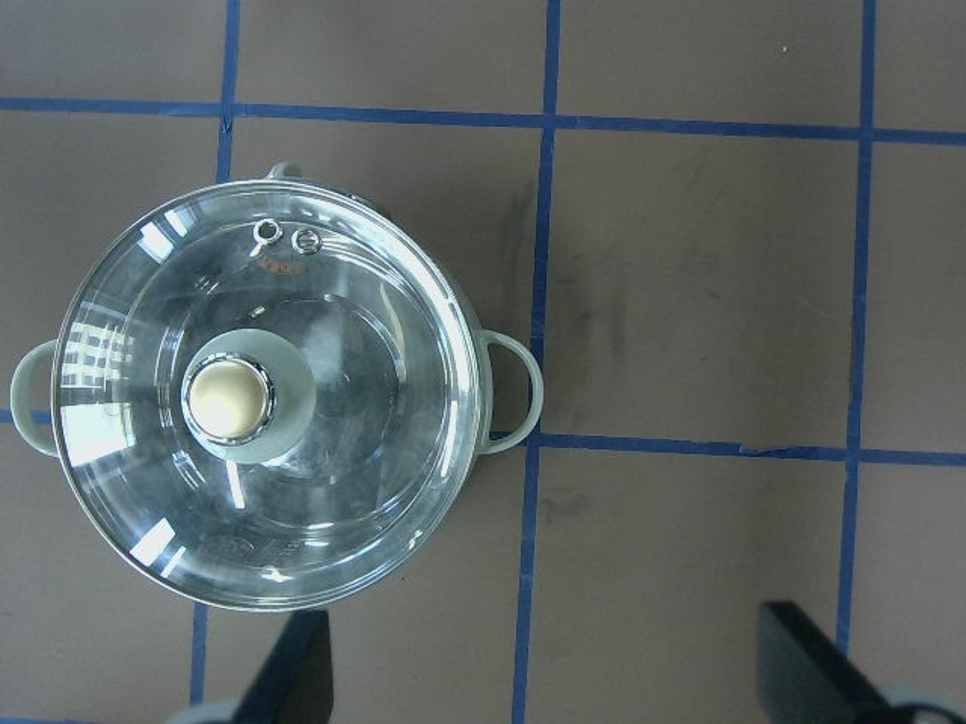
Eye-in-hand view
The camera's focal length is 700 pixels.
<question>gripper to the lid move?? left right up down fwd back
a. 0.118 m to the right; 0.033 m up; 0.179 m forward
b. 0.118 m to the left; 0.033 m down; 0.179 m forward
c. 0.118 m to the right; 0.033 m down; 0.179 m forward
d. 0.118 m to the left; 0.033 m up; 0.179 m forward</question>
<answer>d</answer>
